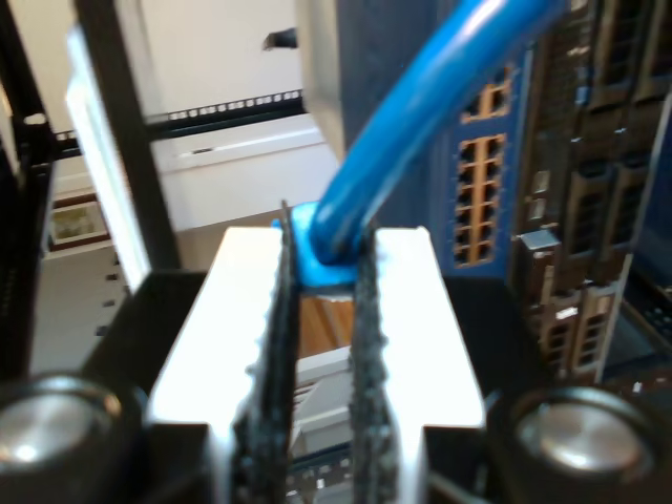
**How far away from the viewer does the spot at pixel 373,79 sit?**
Approximately 17.5 inches.

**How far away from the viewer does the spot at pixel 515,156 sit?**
Approximately 14.1 inches.

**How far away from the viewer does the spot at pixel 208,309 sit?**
Approximately 3.4 inches.

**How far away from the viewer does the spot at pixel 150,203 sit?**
Approximately 12.0 inches.

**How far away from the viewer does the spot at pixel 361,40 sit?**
Approximately 17.9 inches.

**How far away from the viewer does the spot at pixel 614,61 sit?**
Approximately 13.2 inches.

